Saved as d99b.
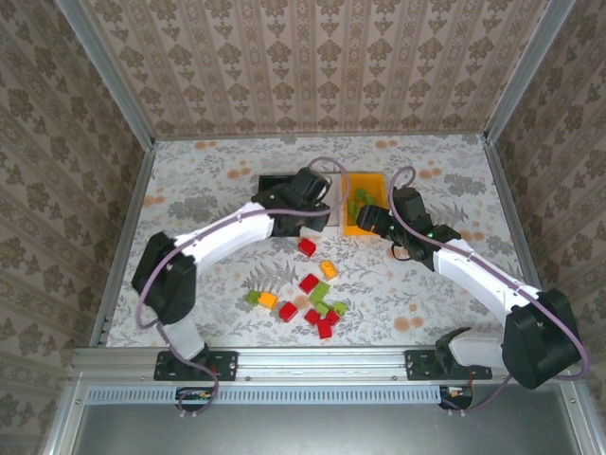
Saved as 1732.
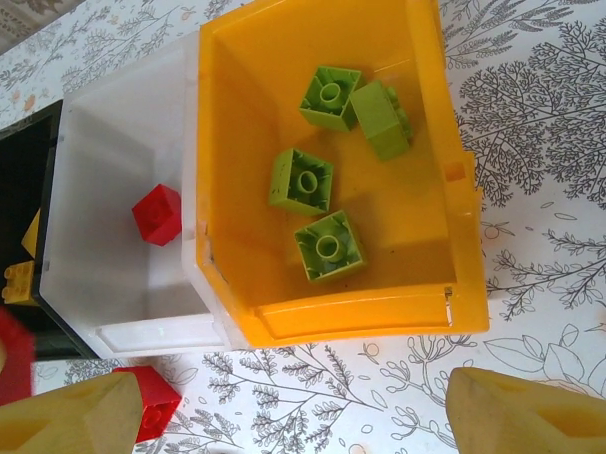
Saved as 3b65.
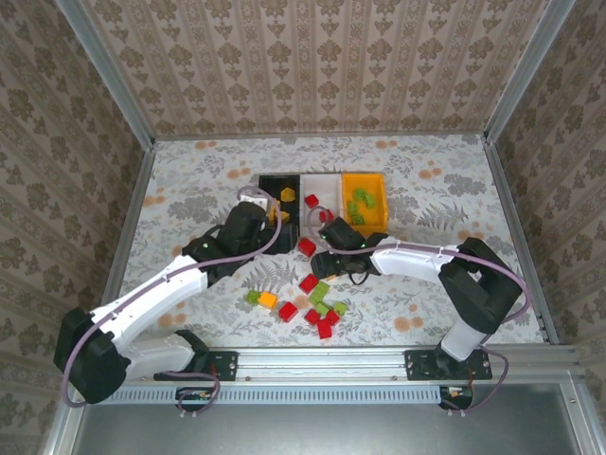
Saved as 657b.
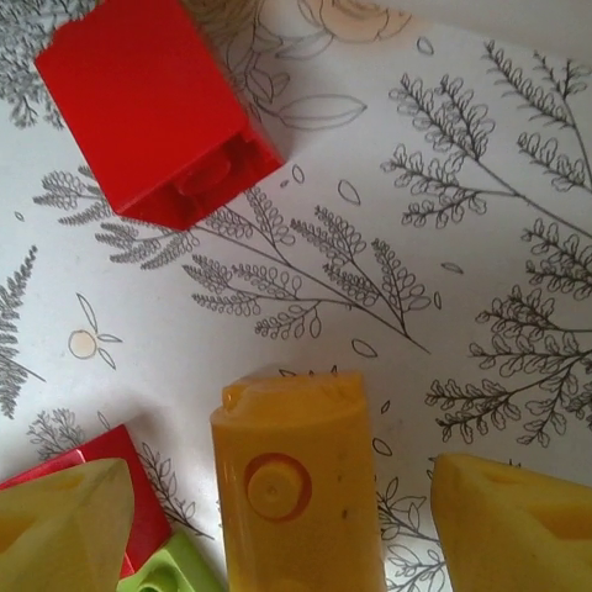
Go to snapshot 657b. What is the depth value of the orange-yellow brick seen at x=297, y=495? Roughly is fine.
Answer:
9 cm
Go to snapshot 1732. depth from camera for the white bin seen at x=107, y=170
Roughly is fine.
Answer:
29 cm
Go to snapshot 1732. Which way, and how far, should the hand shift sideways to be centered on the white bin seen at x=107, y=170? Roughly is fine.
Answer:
left: 13 cm
